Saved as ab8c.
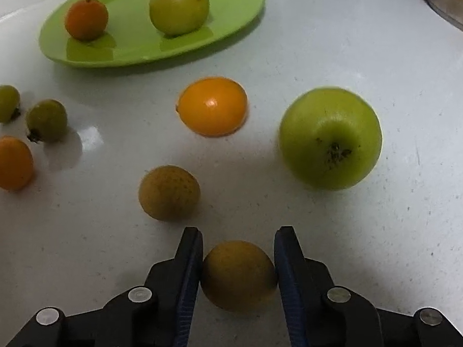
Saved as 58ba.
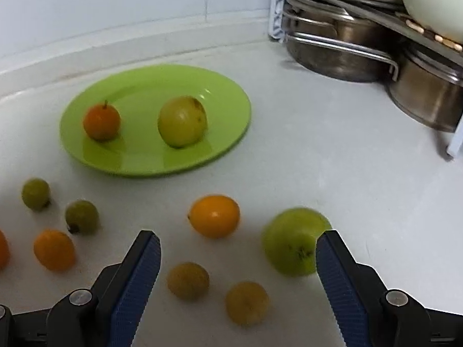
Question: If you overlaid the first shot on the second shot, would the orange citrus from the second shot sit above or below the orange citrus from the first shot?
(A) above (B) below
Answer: (B) below

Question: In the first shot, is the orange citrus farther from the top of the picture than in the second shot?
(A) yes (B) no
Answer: (B) no

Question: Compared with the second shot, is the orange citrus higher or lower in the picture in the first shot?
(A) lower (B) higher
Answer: (B) higher

